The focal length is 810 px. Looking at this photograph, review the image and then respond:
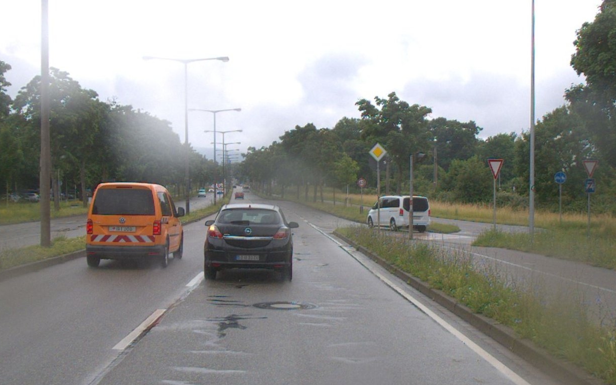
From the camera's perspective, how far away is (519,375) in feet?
23.9

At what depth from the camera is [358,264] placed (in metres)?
19.9

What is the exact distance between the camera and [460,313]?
11.3 meters

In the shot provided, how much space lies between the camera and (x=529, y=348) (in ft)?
27.0

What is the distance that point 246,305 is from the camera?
39.0 feet

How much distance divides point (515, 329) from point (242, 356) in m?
3.18

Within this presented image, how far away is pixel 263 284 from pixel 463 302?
13.8ft

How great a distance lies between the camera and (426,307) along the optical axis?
12.0 meters

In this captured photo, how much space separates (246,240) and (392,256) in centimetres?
579

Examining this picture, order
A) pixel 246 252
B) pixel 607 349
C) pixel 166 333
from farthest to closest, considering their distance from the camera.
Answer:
1. pixel 246 252
2. pixel 166 333
3. pixel 607 349

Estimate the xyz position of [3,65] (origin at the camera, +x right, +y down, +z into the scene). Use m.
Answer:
(-17.35, -6.91, 46.30)

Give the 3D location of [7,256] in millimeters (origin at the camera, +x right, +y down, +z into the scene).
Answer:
(-5726, 1153, 15431)

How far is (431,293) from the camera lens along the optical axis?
13.7m

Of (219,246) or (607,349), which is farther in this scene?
(219,246)

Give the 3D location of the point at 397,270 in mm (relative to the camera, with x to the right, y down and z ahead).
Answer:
(1958, 1623, 17732)

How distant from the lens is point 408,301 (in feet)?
41.9

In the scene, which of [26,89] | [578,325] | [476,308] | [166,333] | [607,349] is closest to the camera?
[607,349]

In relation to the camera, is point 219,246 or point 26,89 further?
point 26,89

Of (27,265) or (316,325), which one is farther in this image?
(27,265)

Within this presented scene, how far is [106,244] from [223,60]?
38.1 metres

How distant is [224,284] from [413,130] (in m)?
40.0

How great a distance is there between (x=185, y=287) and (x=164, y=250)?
10.9 ft

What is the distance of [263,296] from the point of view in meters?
14.4
